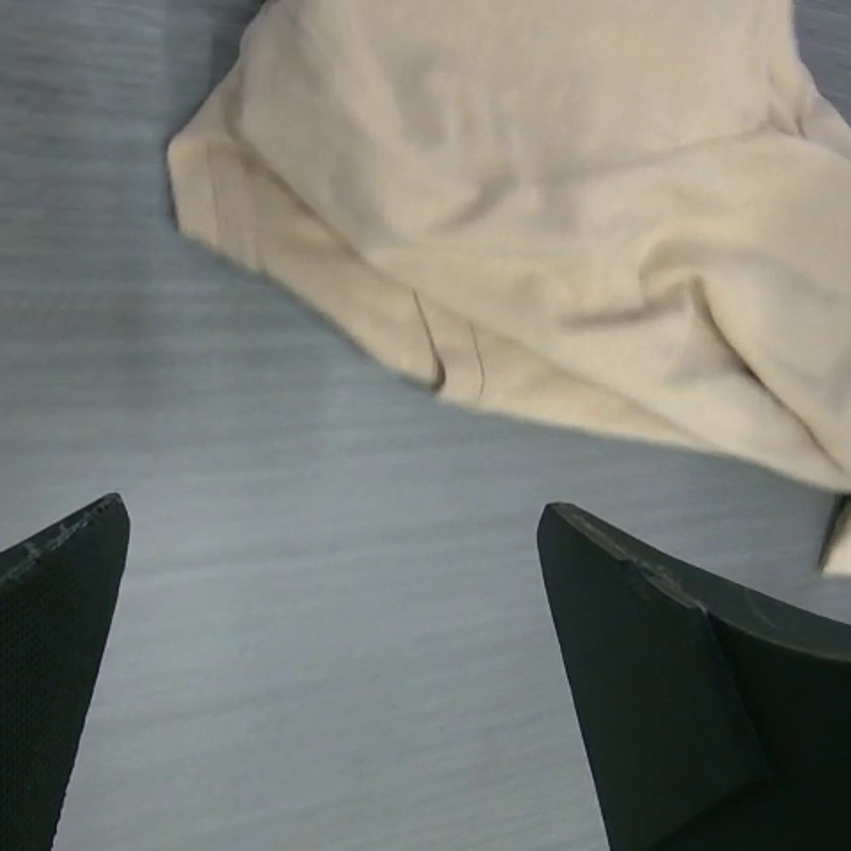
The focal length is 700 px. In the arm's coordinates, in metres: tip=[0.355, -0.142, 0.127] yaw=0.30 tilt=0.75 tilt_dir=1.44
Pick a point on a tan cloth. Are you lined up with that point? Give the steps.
Tan cloth: pixel (598, 217)
Where the gripper would land if lowered vertically: (230, 421)
Gap right in the image ≈ 0.124 m
Gap up in the image ≈ 0.072 m
Image right, in the arm's axes = (cos(yaw), sin(yaw)) = (cos(0.30), sin(0.30)) = (0.955, 0.296)
Image up, in the arm's axes = (-sin(yaw), cos(yaw)) = (-0.296, 0.955)
Move = gap right × image right + gap up × image up = 0.124 × (0.955, 0.296) + 0.072 × (-0.296, 0.955) = (0.097, 0.105) m
Goal = tip + move = (0.355, -0.142) + (0.097, 0.105) = (0.452, -0.037) m
Length of the move = √(0.097² + 0.105²) = 0.143 m
Lined up (within 0.02 m)? 0.143 ≥ 0.02, so no
